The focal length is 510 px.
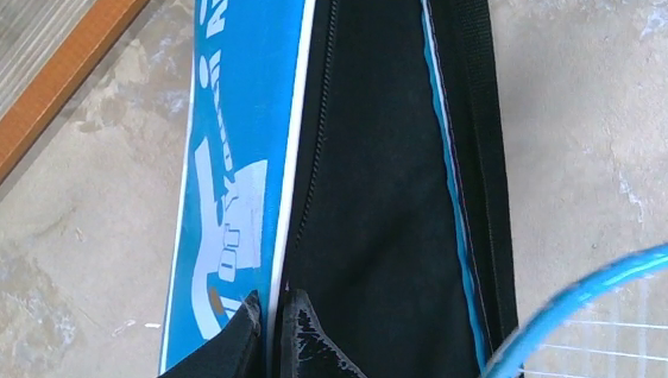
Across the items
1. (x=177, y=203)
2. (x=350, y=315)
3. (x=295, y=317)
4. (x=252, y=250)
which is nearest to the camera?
(x=295, y=317)

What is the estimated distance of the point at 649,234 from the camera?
0.285 m

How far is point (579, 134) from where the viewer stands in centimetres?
29.3

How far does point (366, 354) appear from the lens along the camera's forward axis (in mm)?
282

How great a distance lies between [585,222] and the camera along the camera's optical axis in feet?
0.946

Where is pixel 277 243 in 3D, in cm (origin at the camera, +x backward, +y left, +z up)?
(-13.1, 1.5, -1.4)

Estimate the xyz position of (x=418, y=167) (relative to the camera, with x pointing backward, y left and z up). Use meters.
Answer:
(-0.291, -0.047, 0.012)

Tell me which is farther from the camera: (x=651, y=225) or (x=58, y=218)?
(x=58, y=218)

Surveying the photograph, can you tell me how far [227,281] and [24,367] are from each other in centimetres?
23.8

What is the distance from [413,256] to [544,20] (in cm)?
15.4

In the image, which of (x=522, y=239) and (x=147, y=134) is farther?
(x=147, y=134)

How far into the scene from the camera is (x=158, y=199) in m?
0.308

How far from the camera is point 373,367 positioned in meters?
0.281

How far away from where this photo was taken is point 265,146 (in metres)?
0.143

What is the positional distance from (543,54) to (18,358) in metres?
0.367

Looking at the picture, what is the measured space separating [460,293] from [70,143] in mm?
254

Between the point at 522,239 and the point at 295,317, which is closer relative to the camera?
the point at 295,317

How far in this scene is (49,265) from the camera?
1.016ft

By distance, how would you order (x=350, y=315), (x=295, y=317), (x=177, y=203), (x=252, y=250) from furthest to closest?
(x=177, y=203), (x=350, y=315), (x=252, y=250), (x=295, y=317)

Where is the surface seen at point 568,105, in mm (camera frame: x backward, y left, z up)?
(-295, -131, 47)

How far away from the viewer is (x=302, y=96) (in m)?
0.136

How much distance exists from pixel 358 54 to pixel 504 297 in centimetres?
15.8

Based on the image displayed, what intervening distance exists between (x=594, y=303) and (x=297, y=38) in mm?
236
